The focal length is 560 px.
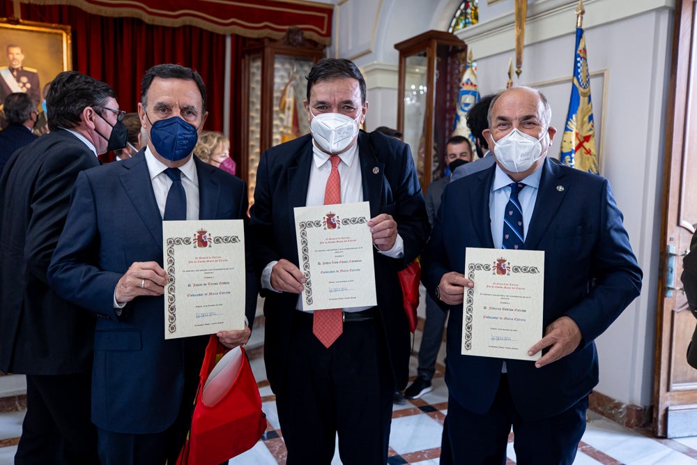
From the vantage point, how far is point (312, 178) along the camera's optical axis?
6.08 feet

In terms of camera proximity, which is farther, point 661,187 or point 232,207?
point 661,187

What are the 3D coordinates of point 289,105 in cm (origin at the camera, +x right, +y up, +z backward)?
(-70, 151, -663)

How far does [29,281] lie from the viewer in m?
2.05

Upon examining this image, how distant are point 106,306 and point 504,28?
3.72 metres

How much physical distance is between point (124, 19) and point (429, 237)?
19.3 feet

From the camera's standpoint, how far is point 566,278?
61.9 inches

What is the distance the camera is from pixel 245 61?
270 inches

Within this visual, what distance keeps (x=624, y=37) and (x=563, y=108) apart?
60cm

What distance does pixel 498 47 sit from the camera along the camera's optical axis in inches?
169

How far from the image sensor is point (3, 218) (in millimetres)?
2201

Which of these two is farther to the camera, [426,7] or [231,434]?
[426,7]

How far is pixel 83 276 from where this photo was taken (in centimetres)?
153

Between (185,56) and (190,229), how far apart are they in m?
5.96

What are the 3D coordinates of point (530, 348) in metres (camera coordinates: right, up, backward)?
(0.49, -0.31, -1.50)

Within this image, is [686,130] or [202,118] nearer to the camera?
[202,118]

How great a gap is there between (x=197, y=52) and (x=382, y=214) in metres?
5.97

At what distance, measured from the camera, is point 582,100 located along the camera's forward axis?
3.47 meters

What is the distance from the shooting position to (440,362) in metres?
4.69

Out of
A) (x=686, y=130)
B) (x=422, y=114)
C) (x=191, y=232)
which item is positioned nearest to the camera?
(x=191, y=232)

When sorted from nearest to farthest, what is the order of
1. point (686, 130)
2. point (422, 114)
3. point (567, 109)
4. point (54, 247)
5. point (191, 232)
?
1. point (191, 232)
2. point (54, 247)
3. point (686, 130)
4. point (567, 109)
5. point (422, 114)

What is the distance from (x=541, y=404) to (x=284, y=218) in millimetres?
957

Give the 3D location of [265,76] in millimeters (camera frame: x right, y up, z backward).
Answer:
(-956, 1808, -6453)
